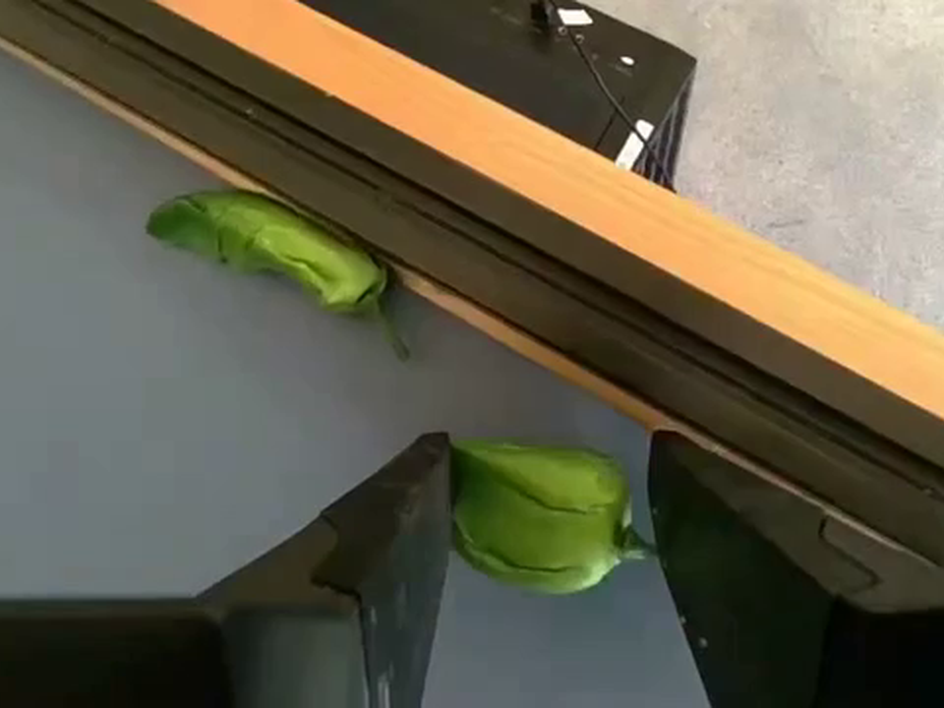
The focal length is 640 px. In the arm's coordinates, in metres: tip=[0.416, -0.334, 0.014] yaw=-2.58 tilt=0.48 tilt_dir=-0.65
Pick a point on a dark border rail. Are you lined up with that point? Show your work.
Dark border rail: at (685, 374)
Going straight down, the gripper lands at: (550, 465)
Error right in the image ≈ 0.022 m
Error up in the image ≈ 0.014 m
Image right, in the arm's axes = (cos(yaw), sin(yaw)) = (cos(-2.58), sin(-2.58)) = (-0.846, -0.533)
Image up, in the arm's axes = (-sin(yaw), cos(yaw)) = (0.533, -0.846)
Move = error right * image right + error up * image up = 0.022 * (-0.846, -0.533) + 0.014 * (0.533, -0.846) = (-0.011, -0.024) m
New position = tip + move = (0.416, -0.334) + (-0.011, -0.024) = (0.405, -0.358) m
Distance to move = sqrt((-0.011)^2 + (-0.024)^2) = 0.026 m
Lined up (within 0.02 m)? 0.026 >= 0.02, so no
